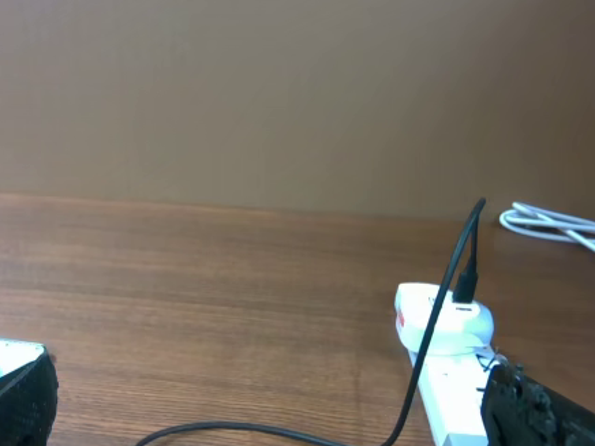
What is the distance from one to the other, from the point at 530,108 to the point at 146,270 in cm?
51.6

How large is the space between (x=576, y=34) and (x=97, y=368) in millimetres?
633

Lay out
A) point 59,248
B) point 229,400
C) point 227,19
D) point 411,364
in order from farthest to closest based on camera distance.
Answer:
1. point 227,19
2. point 59,248
3. point 411,364
4. point 229,400

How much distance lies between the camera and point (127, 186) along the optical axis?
0.625 metres

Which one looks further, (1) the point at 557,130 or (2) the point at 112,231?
(1) the point at 557,130

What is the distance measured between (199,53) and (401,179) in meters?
0.317

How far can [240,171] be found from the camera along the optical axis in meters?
0.617

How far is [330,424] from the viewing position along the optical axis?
31.1 centimetres

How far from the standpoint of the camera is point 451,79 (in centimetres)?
56.8

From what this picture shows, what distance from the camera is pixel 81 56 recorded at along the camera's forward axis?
54.7 cm

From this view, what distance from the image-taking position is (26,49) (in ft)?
1.778

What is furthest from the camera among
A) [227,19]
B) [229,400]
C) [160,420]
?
[227,19]

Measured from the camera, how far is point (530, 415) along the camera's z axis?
0.081 metres

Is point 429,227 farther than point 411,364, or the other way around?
point 429,227

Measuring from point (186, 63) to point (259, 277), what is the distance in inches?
11.45

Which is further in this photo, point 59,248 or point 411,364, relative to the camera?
point 59,248

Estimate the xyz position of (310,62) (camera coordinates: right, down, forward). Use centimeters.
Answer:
(1.6, -20.2, 55.6)

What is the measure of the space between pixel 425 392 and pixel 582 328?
0.209 meters

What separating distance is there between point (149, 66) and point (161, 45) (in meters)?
0.031

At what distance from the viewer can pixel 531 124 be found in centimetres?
59.4

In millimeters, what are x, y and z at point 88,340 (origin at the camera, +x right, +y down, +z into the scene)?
(-178, 100, 365)

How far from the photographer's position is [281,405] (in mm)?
322

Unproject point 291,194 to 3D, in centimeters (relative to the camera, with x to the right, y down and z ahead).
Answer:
(-1.0, -4.1, 63.4)
